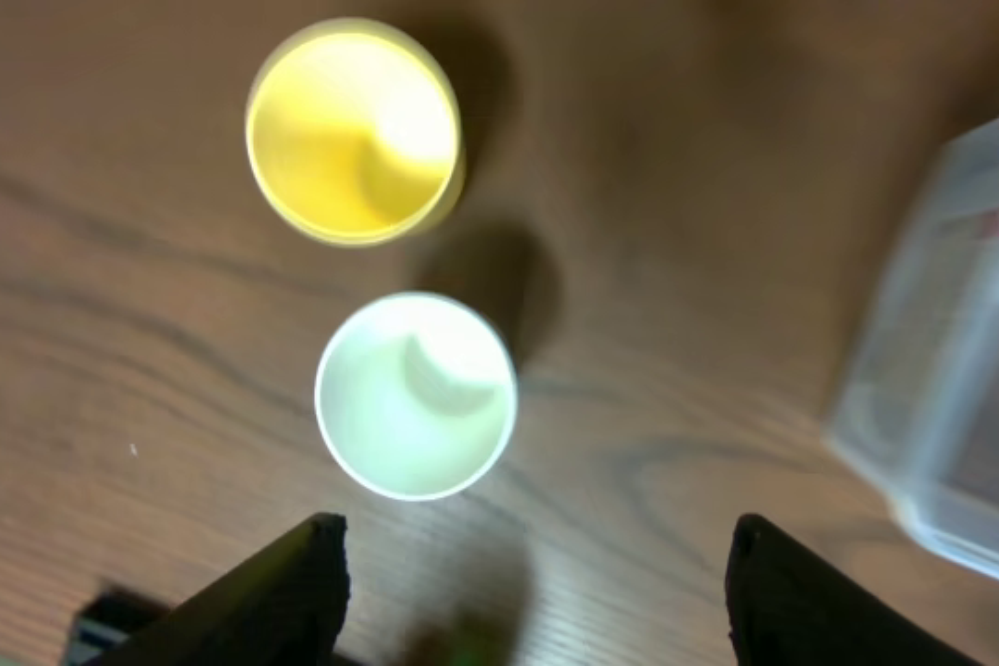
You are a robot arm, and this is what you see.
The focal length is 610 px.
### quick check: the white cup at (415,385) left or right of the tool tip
left

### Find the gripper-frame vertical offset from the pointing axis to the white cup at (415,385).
2.9 inches down

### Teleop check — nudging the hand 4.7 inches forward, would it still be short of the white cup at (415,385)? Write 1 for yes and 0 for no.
1

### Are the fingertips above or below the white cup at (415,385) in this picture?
below

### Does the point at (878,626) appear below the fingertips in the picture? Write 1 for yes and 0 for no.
1

